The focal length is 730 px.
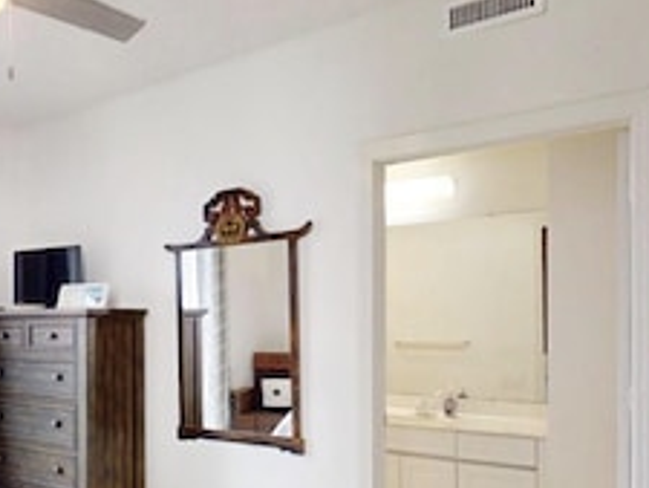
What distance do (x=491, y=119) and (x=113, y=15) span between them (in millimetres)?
1567

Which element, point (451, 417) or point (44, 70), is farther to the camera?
point (451, 417)

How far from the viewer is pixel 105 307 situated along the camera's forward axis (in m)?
3.77

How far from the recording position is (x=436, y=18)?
3.30 m

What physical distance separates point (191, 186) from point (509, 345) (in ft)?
6.86

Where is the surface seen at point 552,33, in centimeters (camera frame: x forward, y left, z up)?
(311, -74, 74)

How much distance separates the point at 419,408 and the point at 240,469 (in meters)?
1.48

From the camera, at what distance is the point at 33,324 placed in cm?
369

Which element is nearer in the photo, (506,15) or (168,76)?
(506,15)

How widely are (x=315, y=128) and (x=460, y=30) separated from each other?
688 mm

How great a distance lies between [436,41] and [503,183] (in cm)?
155

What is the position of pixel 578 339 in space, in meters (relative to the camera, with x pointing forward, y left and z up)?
(3.88, -1.09, -0.47)

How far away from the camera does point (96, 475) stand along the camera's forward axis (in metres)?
3.50

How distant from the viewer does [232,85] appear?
12.4ft

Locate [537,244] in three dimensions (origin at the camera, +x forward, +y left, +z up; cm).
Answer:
(466, -109, -3)

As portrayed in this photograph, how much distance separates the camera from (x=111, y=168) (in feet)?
13.6

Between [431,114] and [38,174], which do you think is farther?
[38,174]

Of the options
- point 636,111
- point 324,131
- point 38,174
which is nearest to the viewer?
point 636,111

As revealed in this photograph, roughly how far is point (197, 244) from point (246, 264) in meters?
0.31

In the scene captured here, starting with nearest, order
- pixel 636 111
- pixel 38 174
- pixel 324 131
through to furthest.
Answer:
pixel 636 111 < pixel 324 131 < pixel 38 174

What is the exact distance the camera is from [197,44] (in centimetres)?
353

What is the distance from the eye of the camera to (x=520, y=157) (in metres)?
4.66

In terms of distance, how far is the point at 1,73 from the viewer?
3567 mm
